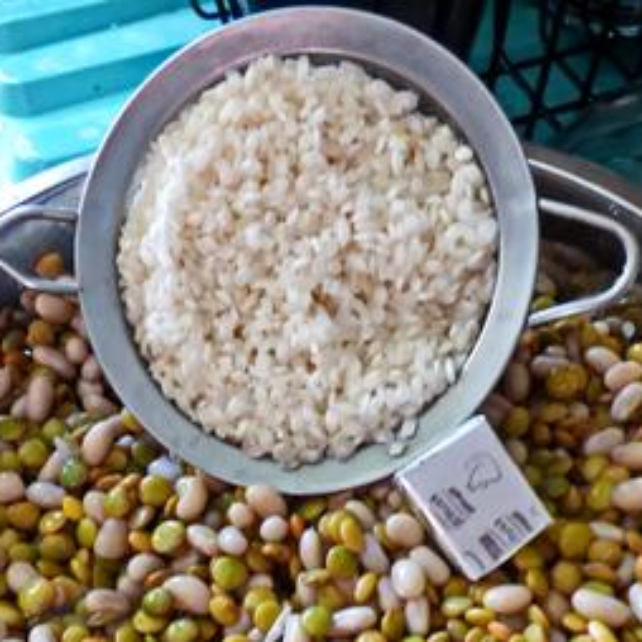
**Question:** How far away from the viewer does the spot at (620, 223) sit in centimeters?
**Answer:** 40.8 cm

**Question:** Let me check the distance from the perforated metal bowl at (446, 104) to the spot at (620, 223). (in centimeters)
**Answer:** 4.7 cm

**Question:** I need to know if the perforated metal bowl at (446, 104) is closer than 50 cm to the camera.
**Answer:** yes

**Question:** How far is the white price sticker from where the picture was taken in centimeters?
**Answer:** 38.7 cm

